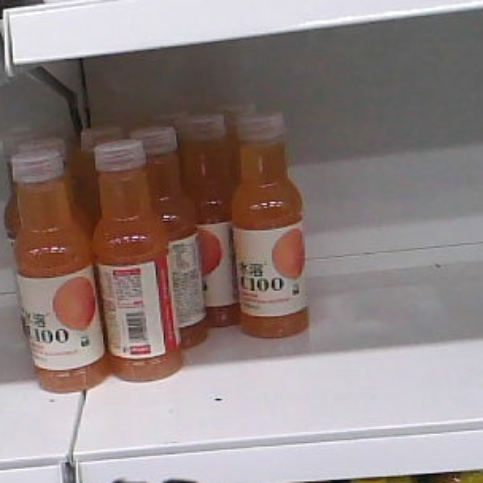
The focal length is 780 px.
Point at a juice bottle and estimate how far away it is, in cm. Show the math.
Position in the image: (267, 199)
Endpoints: (260, 114), (275, 338)
Apparent size = sqrt((275 - 260)**2 + (338 - 114)**2) = 225 px
Real size ~ 19.8 cm
Depth = focal length * real size / apparent size = 780 * 19.8 / 225 = 68.6 cm
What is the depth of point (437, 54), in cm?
77.6
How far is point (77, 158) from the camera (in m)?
0.65
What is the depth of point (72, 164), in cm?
64.7
